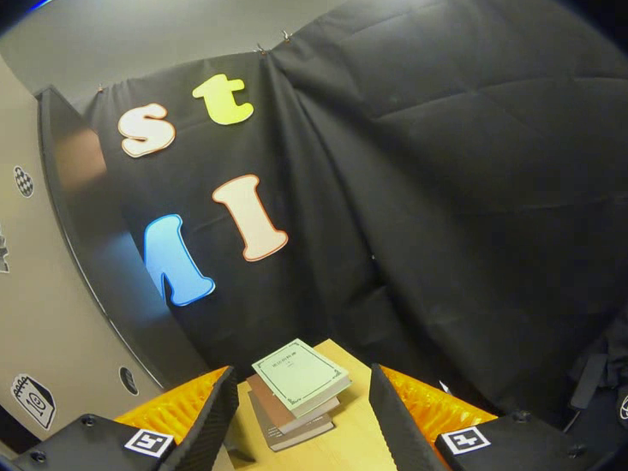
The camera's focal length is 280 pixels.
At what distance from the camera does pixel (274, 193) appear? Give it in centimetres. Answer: The depth is 88.8 centimetres.
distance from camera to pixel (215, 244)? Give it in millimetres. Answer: Its depth is about 787 millimetres.
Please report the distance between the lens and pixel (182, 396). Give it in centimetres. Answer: 9.5 centimetres from the camera.
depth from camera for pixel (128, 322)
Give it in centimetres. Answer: About 31.1 centimetres.
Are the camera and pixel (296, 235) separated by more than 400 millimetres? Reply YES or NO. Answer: YES.
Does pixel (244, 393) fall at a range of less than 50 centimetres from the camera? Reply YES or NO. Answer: NO.
